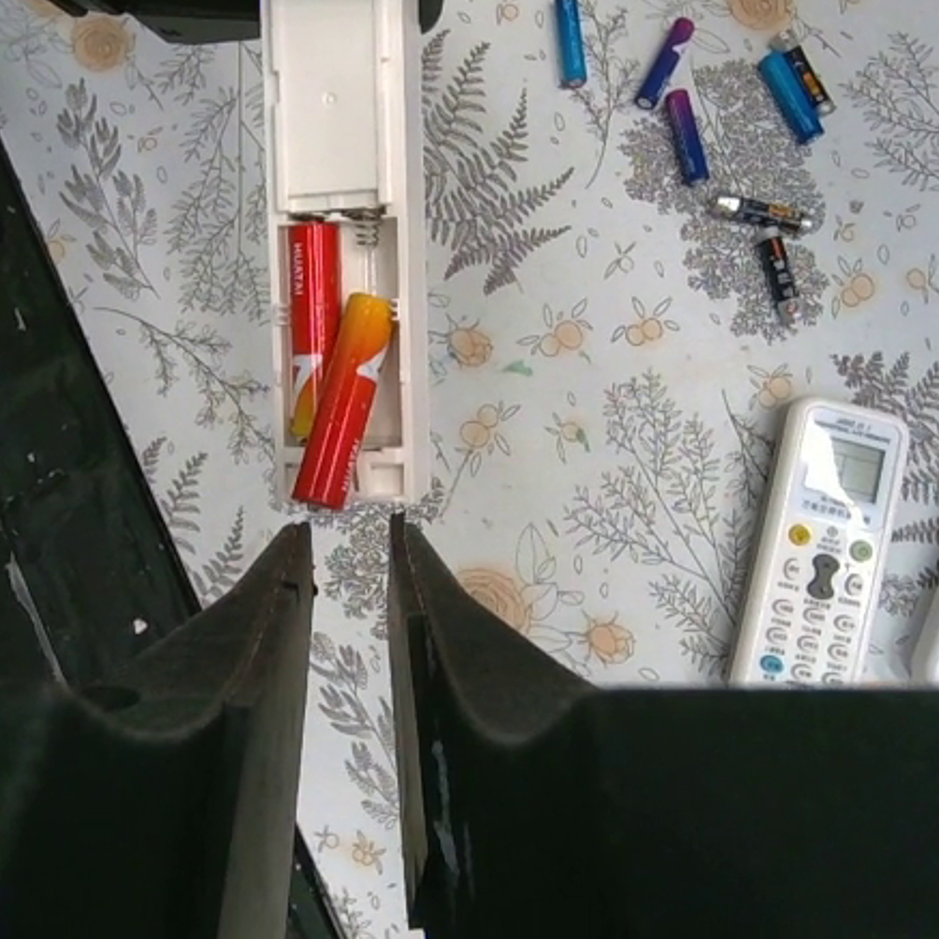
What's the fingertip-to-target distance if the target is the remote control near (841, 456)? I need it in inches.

I estimate 10.9 inches.

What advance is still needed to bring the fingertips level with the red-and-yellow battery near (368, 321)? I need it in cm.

4.1 centimetres.

